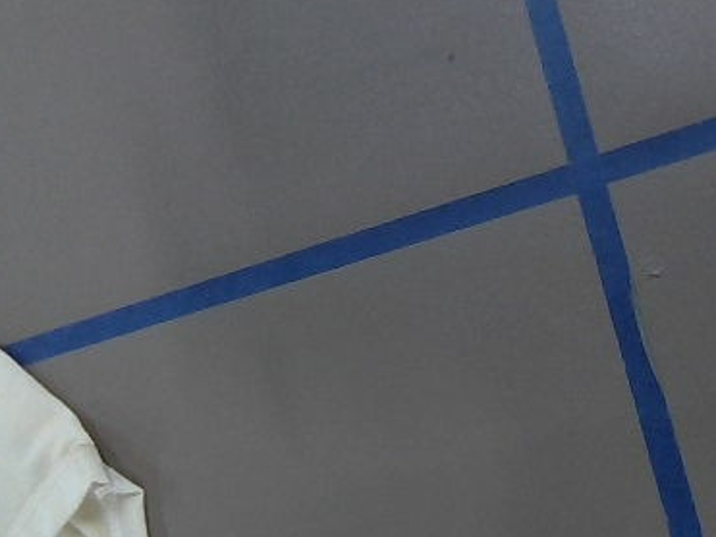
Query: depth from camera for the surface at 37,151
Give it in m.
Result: 0.355 m
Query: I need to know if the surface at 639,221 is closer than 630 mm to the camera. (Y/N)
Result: Y
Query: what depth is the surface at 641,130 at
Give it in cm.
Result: 28.5 cm
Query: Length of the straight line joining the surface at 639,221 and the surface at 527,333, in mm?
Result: 51 mm
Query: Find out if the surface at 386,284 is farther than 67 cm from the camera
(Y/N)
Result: N
